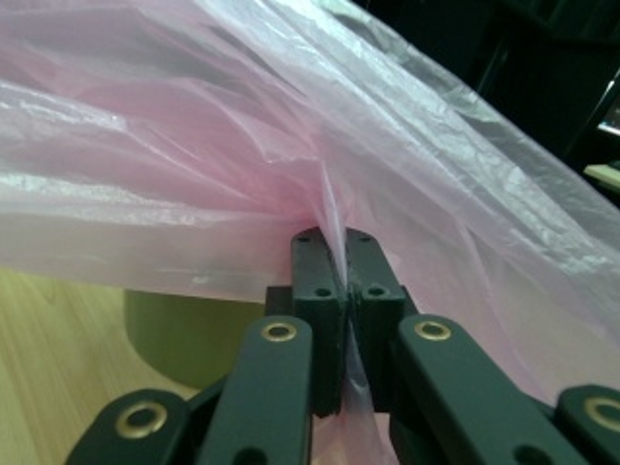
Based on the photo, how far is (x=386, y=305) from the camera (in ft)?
0.26

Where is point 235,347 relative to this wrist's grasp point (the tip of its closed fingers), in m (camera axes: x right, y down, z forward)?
(-0.056, 0.069, 0.169)

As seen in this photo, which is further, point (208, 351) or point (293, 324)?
point (208, 351)

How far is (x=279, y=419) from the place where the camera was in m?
0.05

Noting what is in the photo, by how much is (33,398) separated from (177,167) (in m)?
0.23

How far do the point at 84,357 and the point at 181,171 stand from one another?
23.5cm

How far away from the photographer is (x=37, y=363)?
0.912 feet

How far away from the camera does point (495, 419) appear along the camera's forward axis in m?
0.05

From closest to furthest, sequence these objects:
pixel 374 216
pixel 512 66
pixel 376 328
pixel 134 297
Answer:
1. pixel 376 328
2. pixel 374 216
3. pixel 134 297
4. pixel 512 66

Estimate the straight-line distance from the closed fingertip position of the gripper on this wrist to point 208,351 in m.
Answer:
0.20

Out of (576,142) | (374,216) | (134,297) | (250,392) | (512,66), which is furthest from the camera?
(512,66)

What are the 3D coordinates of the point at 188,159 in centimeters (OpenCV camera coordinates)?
(-3.7, -2.2, 12.6)

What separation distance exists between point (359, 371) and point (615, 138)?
191.6 centimetres

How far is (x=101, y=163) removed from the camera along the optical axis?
0.400 feet

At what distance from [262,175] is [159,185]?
0.03 metres

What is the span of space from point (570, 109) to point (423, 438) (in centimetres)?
188.5

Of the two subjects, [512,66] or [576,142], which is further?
[512,66]

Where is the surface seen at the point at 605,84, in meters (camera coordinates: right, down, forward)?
(1.047, -0.526, 1.517)

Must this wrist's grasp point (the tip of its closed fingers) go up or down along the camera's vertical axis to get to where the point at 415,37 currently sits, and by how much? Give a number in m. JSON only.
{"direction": "up", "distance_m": 0.698}

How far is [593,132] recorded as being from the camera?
1573 millimetres

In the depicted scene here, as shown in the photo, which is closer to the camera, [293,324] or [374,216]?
[293,324]

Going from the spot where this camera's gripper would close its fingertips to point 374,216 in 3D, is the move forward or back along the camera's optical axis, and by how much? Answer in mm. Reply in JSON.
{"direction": "forward", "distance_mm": 33}

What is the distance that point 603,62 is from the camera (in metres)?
1.53

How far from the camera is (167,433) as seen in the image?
52mm

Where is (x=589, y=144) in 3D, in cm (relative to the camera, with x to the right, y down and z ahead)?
(103.5, -32.7, 157.9)

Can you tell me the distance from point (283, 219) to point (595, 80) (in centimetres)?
184.5

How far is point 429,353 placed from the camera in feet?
0.21
